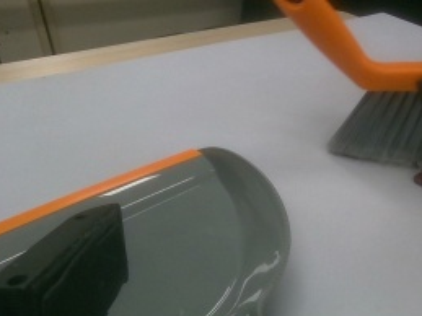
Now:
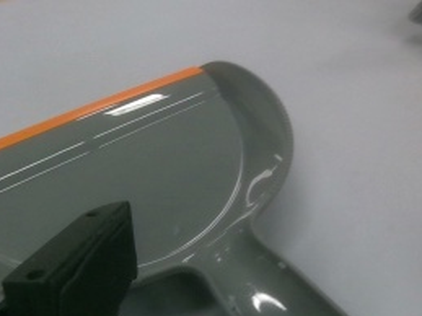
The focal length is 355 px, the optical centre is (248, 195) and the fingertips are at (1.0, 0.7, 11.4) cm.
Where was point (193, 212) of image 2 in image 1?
[196, 294]
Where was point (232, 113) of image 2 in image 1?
[229, 195]
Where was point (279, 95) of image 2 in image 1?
[270, 179]
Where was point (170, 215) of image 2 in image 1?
[174, 297]
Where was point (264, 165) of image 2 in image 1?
[263, 258]
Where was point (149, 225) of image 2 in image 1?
[154, 307]
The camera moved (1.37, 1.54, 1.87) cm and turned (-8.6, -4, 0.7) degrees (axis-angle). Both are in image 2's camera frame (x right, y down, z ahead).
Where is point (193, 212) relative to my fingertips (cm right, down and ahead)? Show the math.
In image 1: (196, 294)
Lens distortion: small
Corrected for the turn = (196, 294) rotated by (8.6, 4, -0.7) degrees = (223, 238)
Shift in x = 223 − 193 = 30 px
Pixels from centre = 223 − 248 = -25 px
Depth = (focal length × move right − pixels from centre × move ahead) ÷ shift = (355 × 1.37 − (-25) × 1.87) ÷ 30 = (486.35 − (-46.75)) ÷ 30 = 533.1 ÷ 30 = 17.8 cm
Right of the camera = (x − centre x) × depth ÷ focal length = (193 − 248) × 17.8 ÷ 355 = -2.8 cm
Down from the camera = (y − centre y) × depth ÷ focal length = (212 − 195) × 17.8 ÷ 355 = 0.9 cm
Offset = (right, down, depth) − fingertips = (-2.8, 0.9, 17.8) − (1.0, 0.7, 11.4) = (-3.8, 0.2, 6.4) cm
Between the fingers? no
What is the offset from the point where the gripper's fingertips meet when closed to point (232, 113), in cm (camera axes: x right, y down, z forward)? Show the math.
In image 1: (229, 195)
Lens distortion: small
Corrected for the turn = (229, 195) rotated by (8.6, 4, -0.7) degrees = (253, 141)
Shift in y = 141 − 113 = 28 px
Pixels from centre = 141 − 195 = -54 px
Depth = (focal length × move down − pixels from centre × move ahead) ÷ shift = (355 × 1.54 − (-54) × 1.87) ÷ 28 = (546.7 − (-100.98)) ÷ 28 = 647.68 ÷ 28 = 23.1 cm
Right of the camera = (x − centre x) × depth ÷ focal length = (232 − 248) × 23.1 ÷ 355 = -1.0 cm
Down from the camera = (y − centre y) × depth ÷ focal length = (113 − 195) × 23.1 ÷ 355 = -5.3 cm
Offset = (right, down, depth) − fingertips = (-1.0, -5.3, 23.1) − (1.0, 0.7, 11.4) = (-2.0, -6.0, 11.7) cm
Between the fingers? no
